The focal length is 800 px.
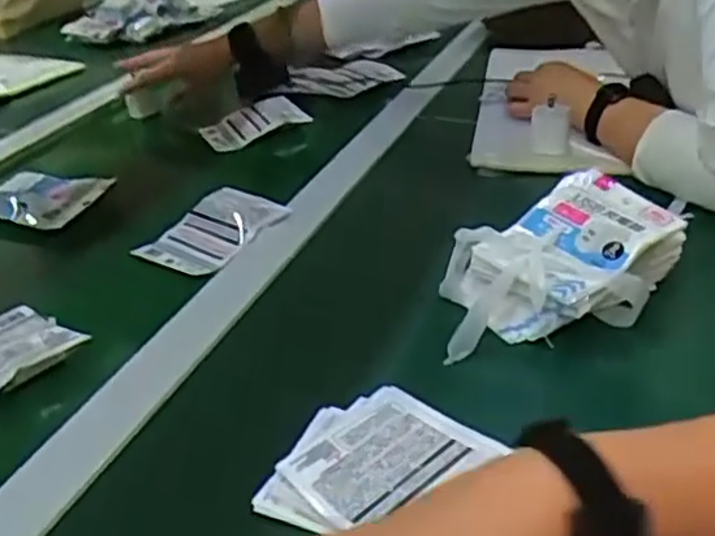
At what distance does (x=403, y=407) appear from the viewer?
0.519m

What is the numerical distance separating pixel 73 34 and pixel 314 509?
117.0 centimetres

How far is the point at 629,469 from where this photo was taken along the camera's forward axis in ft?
1.090

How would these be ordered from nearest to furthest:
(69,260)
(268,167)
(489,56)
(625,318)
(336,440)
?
(336,440) → (625,318) → (69,260) → (268,167) → (489,56)

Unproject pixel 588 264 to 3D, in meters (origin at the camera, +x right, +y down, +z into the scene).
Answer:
(0.176, -0.003, 0.608)

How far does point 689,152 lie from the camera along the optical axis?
0.746 meters

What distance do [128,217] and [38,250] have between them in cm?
66.6

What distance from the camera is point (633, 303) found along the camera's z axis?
596 millimetres

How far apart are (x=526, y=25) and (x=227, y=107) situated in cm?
42.5

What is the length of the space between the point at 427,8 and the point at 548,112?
223 millimetres

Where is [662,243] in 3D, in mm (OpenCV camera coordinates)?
(238, -19, 623)

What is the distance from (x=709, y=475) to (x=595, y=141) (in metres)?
0.590

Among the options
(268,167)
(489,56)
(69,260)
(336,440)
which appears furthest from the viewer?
(489,56)

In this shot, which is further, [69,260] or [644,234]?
[69,260]

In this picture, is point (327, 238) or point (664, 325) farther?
point (327, 238)

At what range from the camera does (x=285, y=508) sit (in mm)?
469

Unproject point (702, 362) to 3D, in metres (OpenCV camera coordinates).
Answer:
(0.326, 0.089, 0.751)

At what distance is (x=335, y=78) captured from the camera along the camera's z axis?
1.116 meters

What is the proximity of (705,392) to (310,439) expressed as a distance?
0.459 metres

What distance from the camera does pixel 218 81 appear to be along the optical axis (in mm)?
1073

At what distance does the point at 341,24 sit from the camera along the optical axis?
101.0 centimetres

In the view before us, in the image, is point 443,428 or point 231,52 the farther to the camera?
point 231,52

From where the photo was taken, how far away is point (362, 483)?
0.473m
